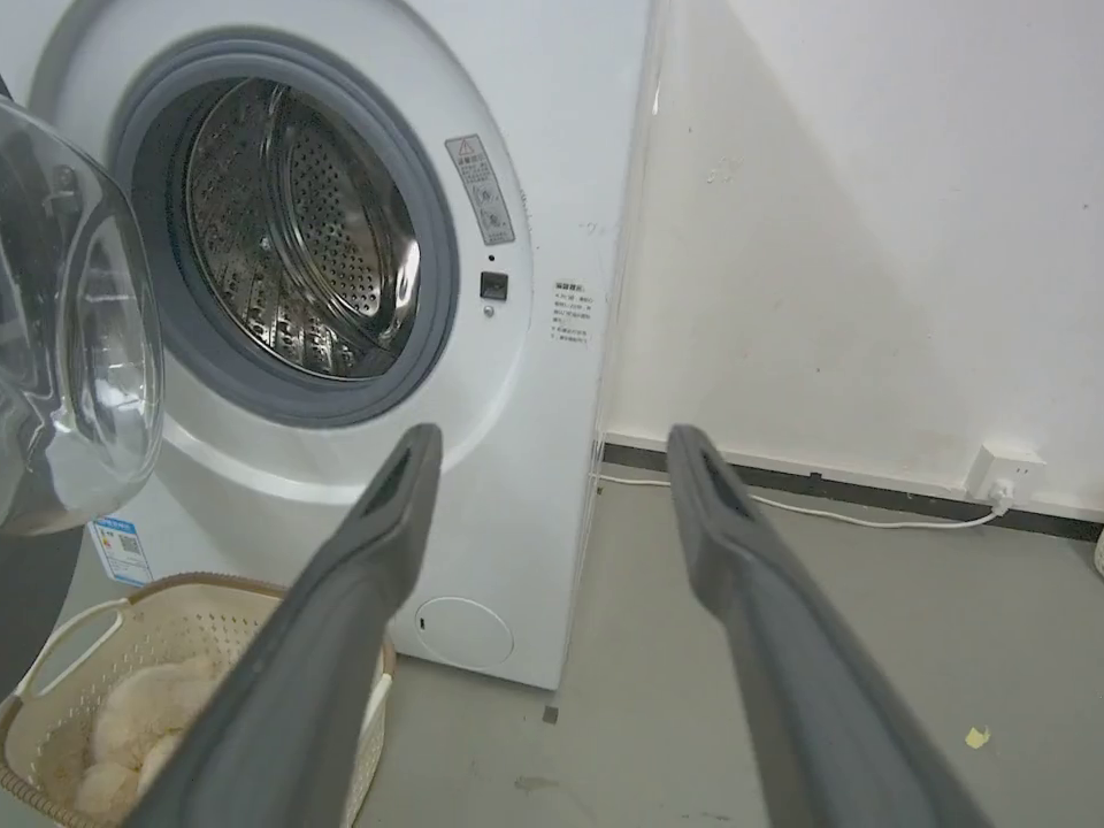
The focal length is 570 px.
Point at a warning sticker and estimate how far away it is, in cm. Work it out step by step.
Location: (467, 151)
Edge pixels: (461, 137), (503, 243)
Span in pixels = sqrt((503 - 461)^2 + (243 - 137)^2) = 114 px
True span ≈ 8.1 cm
Distance from the camera = focal length * true span / span in pixels = 570 * 8.1 / 114 = 40.5 cm
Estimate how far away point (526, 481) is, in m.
0.516
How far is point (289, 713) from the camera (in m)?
0.061
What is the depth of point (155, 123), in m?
0.474
